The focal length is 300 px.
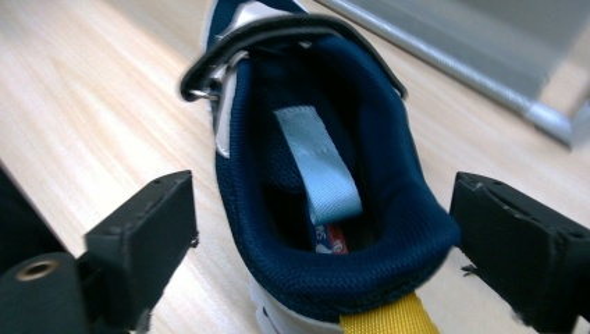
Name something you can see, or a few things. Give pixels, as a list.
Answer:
- navy heel collar (388, 160)

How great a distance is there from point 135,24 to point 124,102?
76 millimetres

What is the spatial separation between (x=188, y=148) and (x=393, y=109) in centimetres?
13.5

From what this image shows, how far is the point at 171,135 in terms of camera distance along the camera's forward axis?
19.9 cm

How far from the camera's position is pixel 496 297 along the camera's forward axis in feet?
0.511

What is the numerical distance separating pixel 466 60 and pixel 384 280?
19.3 cm

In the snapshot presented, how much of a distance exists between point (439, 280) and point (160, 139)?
0.186m

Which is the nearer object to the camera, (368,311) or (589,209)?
(368,311)

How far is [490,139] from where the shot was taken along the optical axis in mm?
189

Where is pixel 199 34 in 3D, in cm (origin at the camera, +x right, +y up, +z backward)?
(-7.4, 10.3, -23.4)

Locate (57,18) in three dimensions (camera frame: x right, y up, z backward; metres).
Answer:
(-0.194, 0.121, -0.246)

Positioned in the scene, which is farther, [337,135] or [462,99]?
[462,99]

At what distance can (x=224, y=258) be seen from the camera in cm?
16.8

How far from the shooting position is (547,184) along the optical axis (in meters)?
0.177

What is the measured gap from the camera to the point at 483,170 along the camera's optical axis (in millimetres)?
182

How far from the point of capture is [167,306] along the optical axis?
16.0 centimetres

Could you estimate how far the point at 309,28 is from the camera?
11.0 cm

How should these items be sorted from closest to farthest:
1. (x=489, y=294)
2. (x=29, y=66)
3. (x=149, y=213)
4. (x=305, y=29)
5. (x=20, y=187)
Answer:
(x=149, y=213) < (x=305, y=29) < (x=489, y=294) < (x=20, y=187) < (x=29, y=66)
